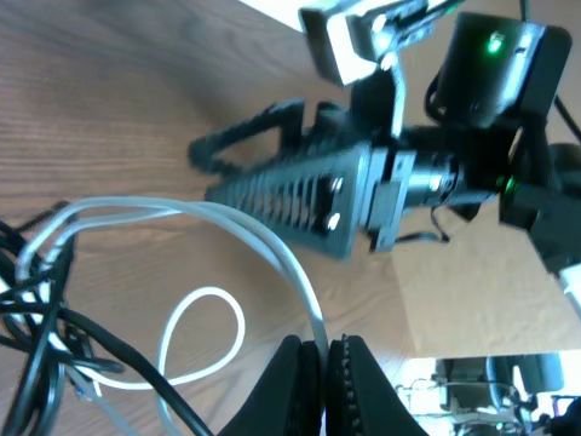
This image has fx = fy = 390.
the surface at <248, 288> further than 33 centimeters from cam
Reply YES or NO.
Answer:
YES
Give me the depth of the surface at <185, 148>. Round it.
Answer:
49 centimeters
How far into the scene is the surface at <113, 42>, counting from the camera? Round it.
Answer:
44 centimeters
